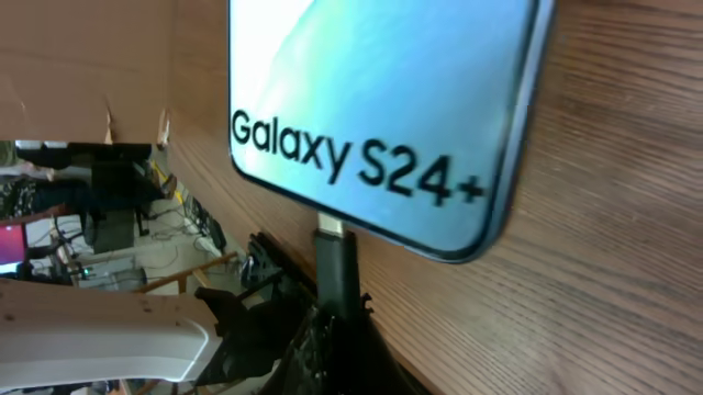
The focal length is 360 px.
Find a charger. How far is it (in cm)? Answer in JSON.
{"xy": [333, 258], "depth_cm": 8.6}
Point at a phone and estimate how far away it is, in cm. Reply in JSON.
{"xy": [374, 99], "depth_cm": 6.6}
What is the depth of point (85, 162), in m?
3.024
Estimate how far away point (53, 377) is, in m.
0.233
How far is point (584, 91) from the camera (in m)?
0.240
